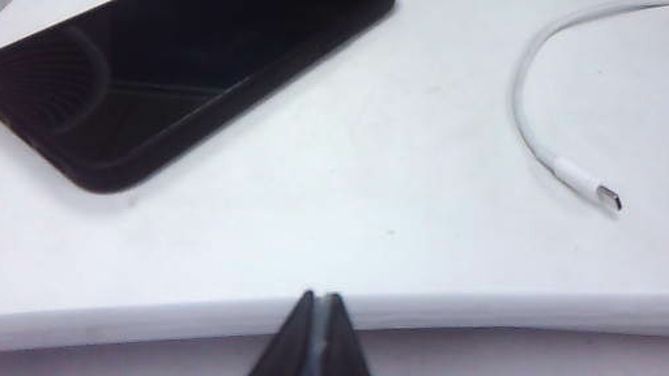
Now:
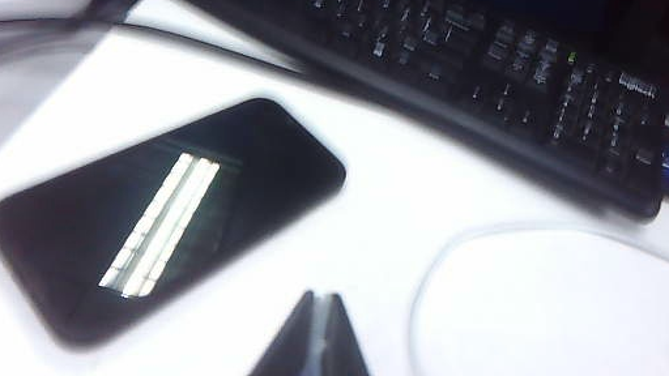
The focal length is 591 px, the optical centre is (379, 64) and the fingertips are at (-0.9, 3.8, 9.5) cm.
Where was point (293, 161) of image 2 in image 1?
out of view
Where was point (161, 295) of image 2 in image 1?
[204, 122]
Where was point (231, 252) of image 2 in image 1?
[280, 75]
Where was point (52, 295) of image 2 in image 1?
[67, 138]
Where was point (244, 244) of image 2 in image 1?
[294, 67]
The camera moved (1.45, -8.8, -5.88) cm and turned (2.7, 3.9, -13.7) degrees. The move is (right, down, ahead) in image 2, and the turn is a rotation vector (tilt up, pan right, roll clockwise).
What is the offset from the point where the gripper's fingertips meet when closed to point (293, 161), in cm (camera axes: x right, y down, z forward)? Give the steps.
Same point in image 1: out of view, so can't triangulate
Depth by eye ~ 33.8 cm
Right of the camera = (x - centre x) * depth / focal length = (293 - 379) * 33.8 / 591 = -4.9 cm
Down from the camera = (y - centre y) * depth / focal length = (161 - 64) * 33.8 / 591 = 5.5 cm
From the fingertips = (right, down, depth) - fingertips = (-4.9, 5.5, 33.8) - (-0.9, 3.8, 9.5) = (-4.0, 1.7, 24.3) cm
If I closed now, would that point be between the fingertips? no
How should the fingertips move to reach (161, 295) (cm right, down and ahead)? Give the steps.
Same point in image 1: (204, 122)
Lens distortion: small
Corrected for the turn = (204, 122) rotated by (-2.7, -3.9, 13.7) degrees = (146, 102)
Disparity in y = 102 - 295 = -193 px
Pixels from centre = 102 - 64 = 38 px
Depth = (focal length * move down - pixels from centre * move ahead) / disparity = (591 * (-8.8) - 38 * (-5.88)) / (-193) = (-5200.8 - (-223.44)) / (-193) = -4977.36 / (-193) = 25.8 cm
Right of the camera = (x - centre x) * depth / focal length = (161 - 379) * 25.8 / 591 = -9.5 cm
Down from the camera = (y - centre y) * depth / focal length = (295 - 64) * 25.8 / 591 = 10.1 cm
From the fingertips = (right, down, depth) - fingertips = (-9.5, 10.1, 25.8) - (-0.9, 3.8, 9.5) = (-8.6, 6.3, 16.3) cm
If I closed now, would that point be between the fingertips? no
